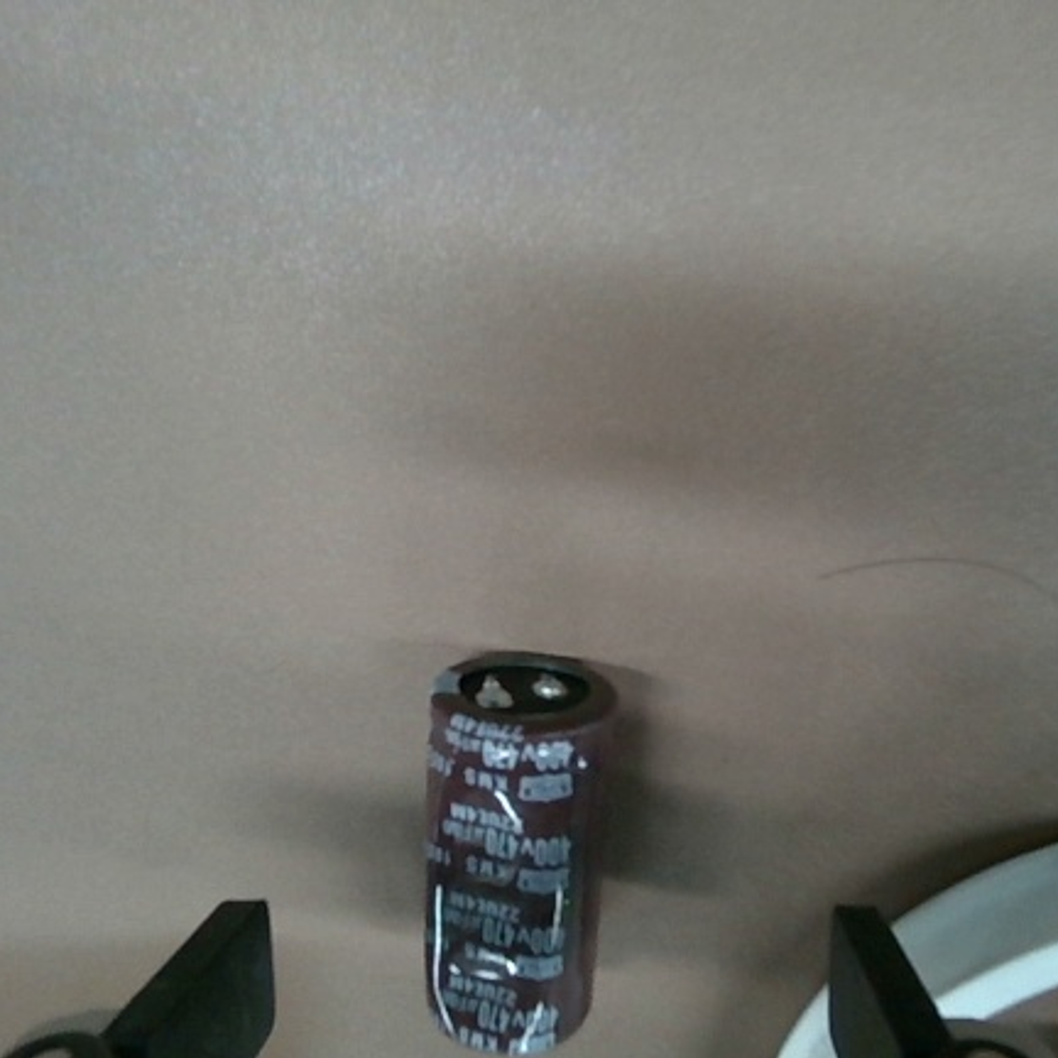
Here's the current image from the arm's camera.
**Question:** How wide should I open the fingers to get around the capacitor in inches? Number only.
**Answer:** 1.1

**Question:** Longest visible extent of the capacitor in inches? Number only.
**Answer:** 2.6

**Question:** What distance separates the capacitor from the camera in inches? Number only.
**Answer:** 5.6

